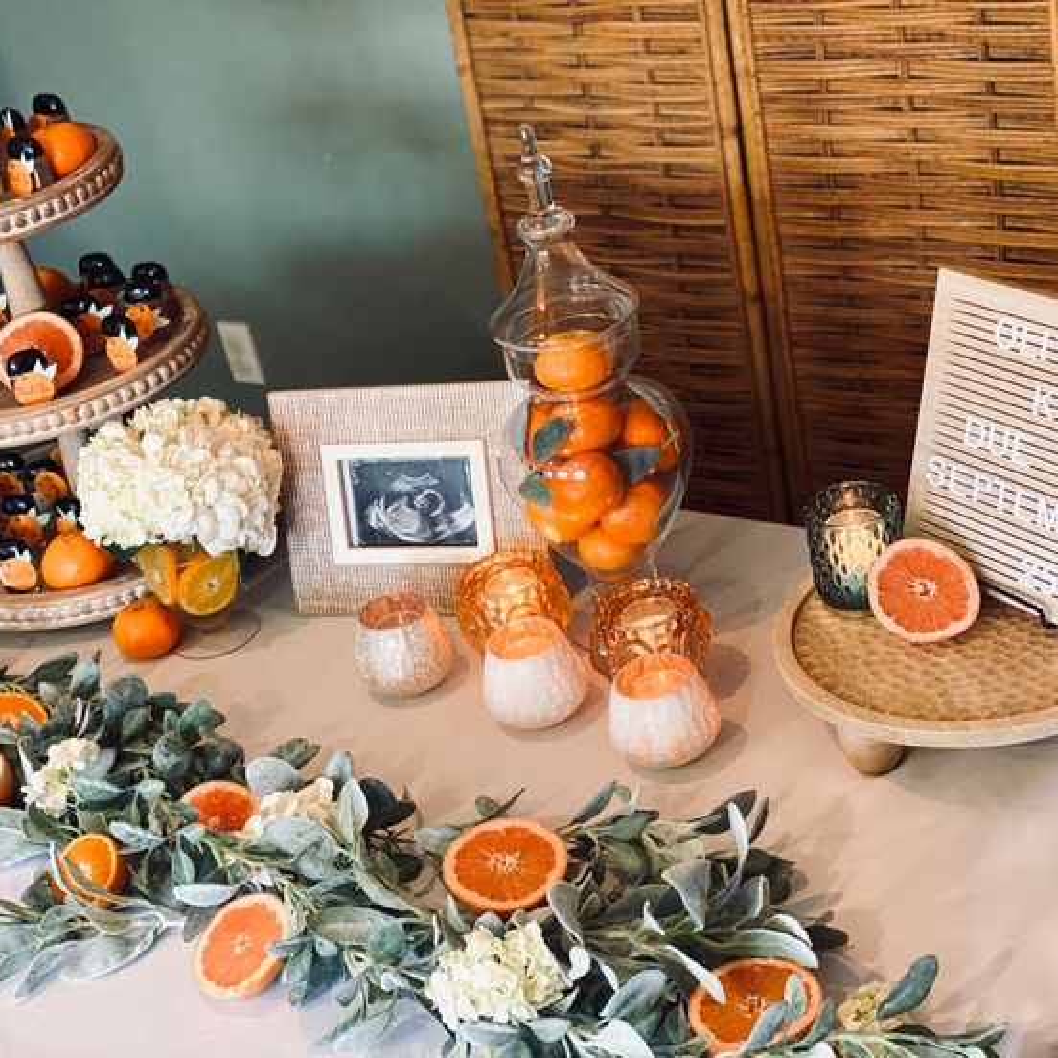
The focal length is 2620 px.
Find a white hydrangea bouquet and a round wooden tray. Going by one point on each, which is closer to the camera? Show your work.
White hydrangea bouquet: at (183, 480), depth ≈ 215.6 cm
Round wooden tray: at (963, 677), depth ≈ 190.8 cm
Comparison: 190.8 < 215.6
Closer: round wooden tray
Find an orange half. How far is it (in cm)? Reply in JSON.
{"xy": [505, 865], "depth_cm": 185.1}
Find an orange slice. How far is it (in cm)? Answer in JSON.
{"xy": [750, 1001], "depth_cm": 172.1}
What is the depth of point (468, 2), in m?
2.748
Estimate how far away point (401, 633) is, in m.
2.125
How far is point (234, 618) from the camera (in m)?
2.333
